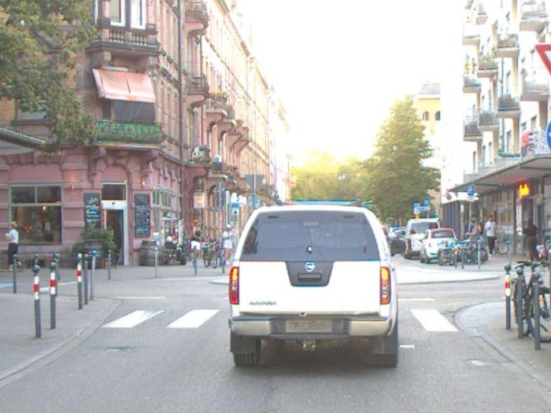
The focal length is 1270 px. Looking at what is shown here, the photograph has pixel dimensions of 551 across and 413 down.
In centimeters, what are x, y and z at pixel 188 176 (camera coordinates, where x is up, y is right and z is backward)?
(139, -424, -6311)

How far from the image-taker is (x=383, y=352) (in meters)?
13.7

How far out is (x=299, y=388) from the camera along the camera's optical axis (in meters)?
12.4

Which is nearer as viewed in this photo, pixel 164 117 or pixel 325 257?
pixel 325 257

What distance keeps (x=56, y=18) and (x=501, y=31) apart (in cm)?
2084

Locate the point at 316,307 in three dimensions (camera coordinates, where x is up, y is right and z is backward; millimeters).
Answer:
(-1002, 430, -13259)

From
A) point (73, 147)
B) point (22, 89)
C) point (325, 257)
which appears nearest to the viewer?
point (325, 257)

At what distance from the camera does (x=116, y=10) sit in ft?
180

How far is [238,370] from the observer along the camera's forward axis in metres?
13.6

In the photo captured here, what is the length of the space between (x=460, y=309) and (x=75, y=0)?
24655 millimetres

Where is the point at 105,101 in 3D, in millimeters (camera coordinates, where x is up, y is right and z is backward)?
(3894, -6594, -50473)

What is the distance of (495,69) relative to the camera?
65.8m

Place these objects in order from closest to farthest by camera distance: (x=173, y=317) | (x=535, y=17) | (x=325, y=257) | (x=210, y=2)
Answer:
(x=325, y=257), (x=173, y=317), (x=535, y=17), (x=210, y=2)

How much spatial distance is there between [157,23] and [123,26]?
4.10 metres

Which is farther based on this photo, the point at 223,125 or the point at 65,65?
the point at 223,125

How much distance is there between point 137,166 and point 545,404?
40491mm

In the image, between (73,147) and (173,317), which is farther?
(73,147)

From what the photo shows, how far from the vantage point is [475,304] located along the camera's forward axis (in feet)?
77.8

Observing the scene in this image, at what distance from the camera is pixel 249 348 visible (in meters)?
14.0

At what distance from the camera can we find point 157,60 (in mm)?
50163

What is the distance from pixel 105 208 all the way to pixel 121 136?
2.77 meters

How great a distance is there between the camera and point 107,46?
48441 millimetres

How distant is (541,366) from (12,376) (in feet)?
18.5
